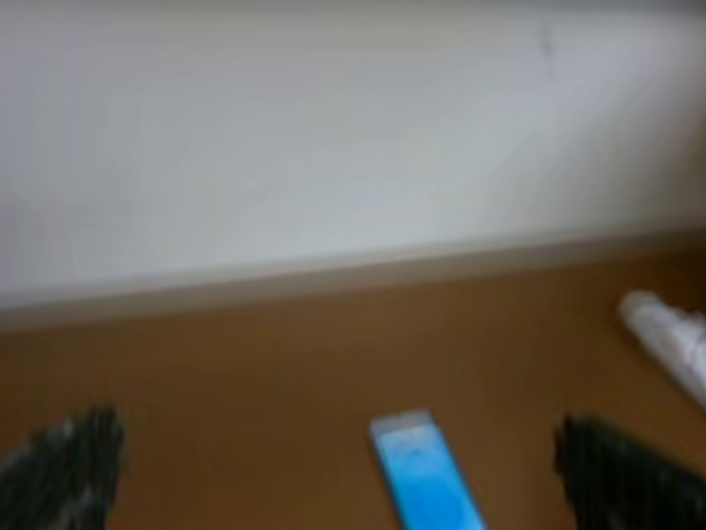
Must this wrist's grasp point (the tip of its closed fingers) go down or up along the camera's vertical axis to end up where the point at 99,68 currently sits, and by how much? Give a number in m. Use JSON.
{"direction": "up", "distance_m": 0.230}

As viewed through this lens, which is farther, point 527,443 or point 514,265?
point 514,265

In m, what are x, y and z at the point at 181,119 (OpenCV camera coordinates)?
(-0.191, -0.161, 0.529)

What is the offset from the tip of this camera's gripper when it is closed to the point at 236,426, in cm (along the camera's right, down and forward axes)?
(-12.6, 14.3, 42.6)

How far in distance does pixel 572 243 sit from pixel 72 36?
80.8 centimetres

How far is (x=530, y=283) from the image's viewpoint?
76.6 centimetres

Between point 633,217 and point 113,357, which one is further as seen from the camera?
point 633,217

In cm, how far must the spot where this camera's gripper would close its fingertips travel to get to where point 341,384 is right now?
49.7

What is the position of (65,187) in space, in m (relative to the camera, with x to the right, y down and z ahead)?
(-0.328, -0.088, 0.538)

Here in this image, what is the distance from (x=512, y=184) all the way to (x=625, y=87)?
0.662 feet

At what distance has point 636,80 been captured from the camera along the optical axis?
67.9 cm

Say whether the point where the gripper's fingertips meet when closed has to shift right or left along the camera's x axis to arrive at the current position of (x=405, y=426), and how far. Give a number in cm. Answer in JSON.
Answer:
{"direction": "right", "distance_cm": 6.1}

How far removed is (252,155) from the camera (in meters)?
0.582

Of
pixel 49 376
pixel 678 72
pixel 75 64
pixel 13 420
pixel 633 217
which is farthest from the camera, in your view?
pixel 633 217

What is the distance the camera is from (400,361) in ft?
2.026

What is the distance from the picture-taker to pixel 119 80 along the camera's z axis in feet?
1.588

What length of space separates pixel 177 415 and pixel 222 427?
0.053 meters

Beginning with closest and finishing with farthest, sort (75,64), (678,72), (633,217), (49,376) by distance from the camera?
(75,64) → (49,376) → (678,72) → (633,217)

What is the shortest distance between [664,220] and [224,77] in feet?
2.766

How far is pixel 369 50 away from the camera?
541mm

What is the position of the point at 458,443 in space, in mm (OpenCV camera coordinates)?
(118, 200, 534)

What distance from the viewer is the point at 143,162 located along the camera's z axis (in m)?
0.547

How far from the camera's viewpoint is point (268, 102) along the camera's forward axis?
546 millimetres

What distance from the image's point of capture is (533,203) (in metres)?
0.780

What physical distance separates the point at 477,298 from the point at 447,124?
261 mm

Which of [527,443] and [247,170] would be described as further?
[247,170]

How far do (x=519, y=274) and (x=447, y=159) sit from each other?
24.0cm
